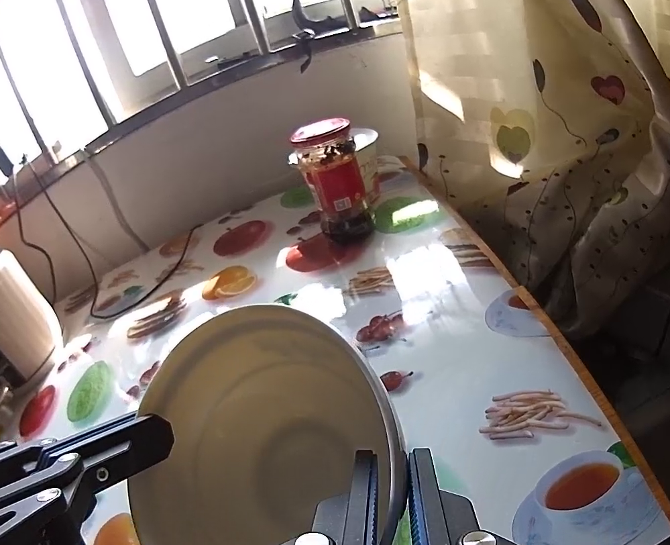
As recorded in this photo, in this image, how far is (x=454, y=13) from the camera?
430mm

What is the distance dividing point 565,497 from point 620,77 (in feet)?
1.762

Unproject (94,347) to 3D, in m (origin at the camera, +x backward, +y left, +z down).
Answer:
(-0.494, 0.334, 0.085)

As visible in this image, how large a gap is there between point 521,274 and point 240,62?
54.0 cm

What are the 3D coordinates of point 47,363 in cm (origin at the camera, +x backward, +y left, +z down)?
(-49.4, 43.2, 10.7)

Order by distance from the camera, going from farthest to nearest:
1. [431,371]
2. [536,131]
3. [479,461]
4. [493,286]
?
[536,131] > [493,286] > [431,371] > [479,461]

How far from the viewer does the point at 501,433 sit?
236 mm

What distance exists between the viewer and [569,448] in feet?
0.688

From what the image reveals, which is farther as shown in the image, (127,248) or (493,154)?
(127,248)

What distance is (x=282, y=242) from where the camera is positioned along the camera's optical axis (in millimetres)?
529

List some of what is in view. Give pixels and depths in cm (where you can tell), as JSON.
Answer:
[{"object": "cream kettle", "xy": [7, 307]}, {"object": "bowl", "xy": [259, 428], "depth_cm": 15.8}]

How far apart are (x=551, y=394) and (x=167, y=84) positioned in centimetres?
72.0

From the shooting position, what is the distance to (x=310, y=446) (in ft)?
0.500

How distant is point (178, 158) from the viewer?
0.641 metres

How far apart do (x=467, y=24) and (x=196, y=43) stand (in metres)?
0.450

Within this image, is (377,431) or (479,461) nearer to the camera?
(377,431)

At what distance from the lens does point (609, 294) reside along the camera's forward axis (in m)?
0.460

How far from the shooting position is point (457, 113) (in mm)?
522
